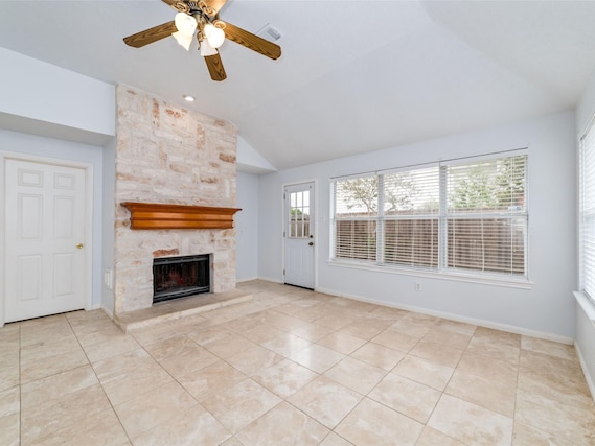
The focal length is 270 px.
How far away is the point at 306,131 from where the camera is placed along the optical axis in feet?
13.9

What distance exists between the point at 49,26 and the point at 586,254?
5352 mm

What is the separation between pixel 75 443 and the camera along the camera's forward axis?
1584mm

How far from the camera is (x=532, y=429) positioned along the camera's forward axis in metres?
1.60

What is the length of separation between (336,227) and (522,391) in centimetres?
330

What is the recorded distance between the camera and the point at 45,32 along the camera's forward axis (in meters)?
2.63

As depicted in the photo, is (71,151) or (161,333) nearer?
(161,333)

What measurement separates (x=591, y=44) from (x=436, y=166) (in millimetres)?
1876

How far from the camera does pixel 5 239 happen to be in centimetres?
341

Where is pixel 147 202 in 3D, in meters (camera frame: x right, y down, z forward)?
(-1.98, -0.28, 3.68)

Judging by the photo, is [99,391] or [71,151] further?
[71,151]

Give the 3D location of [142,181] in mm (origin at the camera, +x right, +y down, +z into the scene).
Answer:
(-2040, -555, 3655)

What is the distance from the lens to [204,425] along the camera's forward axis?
67.0 inches

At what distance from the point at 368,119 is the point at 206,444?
3674 millimetres

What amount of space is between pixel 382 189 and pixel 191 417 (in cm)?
365

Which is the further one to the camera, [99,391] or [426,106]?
[426,106]

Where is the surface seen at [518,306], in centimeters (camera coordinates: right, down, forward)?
(253, 95, 298)

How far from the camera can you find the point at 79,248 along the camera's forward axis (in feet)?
12.9

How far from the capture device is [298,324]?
3381mm

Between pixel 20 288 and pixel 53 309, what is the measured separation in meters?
0.46

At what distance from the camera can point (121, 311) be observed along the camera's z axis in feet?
11.4

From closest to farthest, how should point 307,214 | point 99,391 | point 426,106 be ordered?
point 99,391 < point 426,106 < point 307,214

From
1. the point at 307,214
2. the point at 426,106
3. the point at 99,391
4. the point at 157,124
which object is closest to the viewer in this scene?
the point at 99,391
